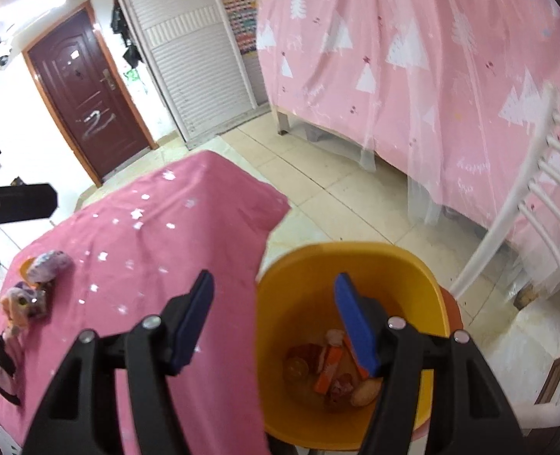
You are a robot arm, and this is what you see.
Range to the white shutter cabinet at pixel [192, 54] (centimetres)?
148.6
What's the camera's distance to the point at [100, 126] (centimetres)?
186.6
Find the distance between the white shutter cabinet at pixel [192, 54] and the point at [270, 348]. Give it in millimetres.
2111
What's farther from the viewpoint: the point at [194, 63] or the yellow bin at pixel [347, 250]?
point at [194, 63]
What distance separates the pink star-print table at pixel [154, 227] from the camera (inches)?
7.9
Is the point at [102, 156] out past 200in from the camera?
No
